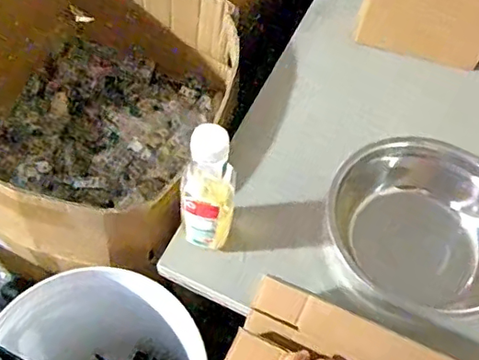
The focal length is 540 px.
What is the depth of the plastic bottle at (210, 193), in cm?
64.5
